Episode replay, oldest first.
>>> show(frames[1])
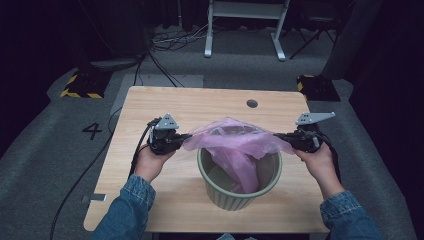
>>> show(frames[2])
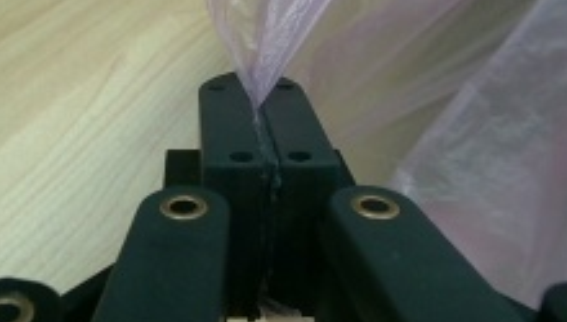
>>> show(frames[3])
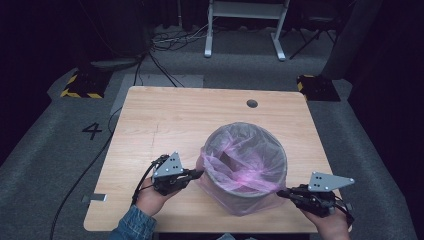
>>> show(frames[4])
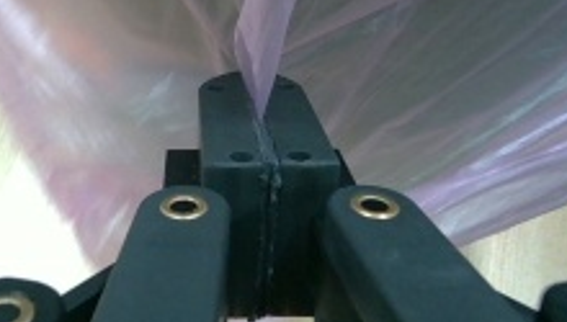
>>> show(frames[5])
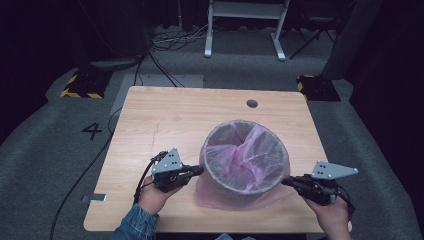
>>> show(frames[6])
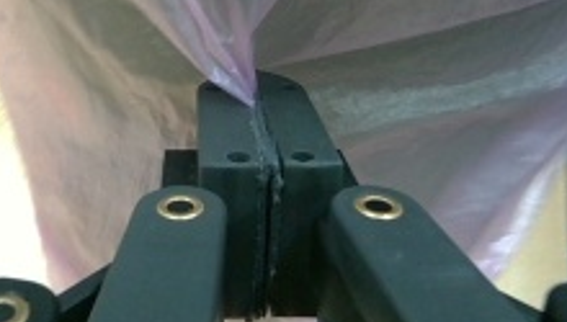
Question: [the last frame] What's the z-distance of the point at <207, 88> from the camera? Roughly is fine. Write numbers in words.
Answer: twelve centimetres

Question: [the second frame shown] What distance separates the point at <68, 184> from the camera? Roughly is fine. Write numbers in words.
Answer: twenty-four centimetres

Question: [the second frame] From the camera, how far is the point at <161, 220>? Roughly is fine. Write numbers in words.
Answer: seven centimetres

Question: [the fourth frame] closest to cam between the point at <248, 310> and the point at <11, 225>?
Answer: the point at <248, 310>

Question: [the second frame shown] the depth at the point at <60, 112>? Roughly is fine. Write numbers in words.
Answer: twenty-six centimetres

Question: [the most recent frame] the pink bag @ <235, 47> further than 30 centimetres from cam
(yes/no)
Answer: no

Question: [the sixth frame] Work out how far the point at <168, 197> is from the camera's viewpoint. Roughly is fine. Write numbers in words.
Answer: eight centimetres

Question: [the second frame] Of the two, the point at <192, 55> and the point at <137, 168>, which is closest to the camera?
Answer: the point at <137, 168>

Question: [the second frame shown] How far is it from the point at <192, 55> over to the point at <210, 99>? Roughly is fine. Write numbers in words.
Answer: nineteen centimetres

